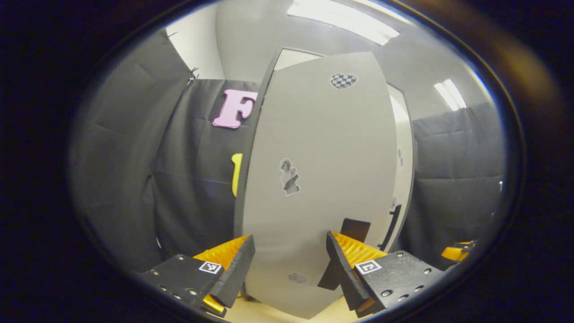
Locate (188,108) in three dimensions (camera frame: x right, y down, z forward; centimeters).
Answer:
(-70.3, -44.1, 76.9)

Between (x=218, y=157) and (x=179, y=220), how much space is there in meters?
0.550

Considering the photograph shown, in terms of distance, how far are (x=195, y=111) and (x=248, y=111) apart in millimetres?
388

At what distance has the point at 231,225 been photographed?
0.752 metres

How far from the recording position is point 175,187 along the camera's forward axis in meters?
0.675

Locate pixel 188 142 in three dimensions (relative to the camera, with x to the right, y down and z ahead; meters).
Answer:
(-0.629, -0.145, 0.746)

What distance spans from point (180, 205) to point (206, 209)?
181mm

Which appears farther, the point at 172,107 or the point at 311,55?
the point at 172,107

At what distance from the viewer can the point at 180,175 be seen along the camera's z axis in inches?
27.60

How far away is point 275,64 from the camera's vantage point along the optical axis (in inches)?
12.13

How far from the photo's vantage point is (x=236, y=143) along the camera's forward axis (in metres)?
0.839

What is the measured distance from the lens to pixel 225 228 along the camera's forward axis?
2.437 feet

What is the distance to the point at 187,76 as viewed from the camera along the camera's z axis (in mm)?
741

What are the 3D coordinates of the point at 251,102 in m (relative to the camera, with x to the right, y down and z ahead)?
(-0.249, -0.481, 0.901)

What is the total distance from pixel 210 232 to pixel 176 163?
0.532m

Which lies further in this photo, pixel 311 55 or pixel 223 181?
pixel 223 181

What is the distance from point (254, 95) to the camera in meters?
0.915

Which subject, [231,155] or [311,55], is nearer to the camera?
[311,55]

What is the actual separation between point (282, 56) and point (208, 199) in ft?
2.869

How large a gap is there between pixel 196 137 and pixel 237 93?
0.467m

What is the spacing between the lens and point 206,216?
0.722 metres
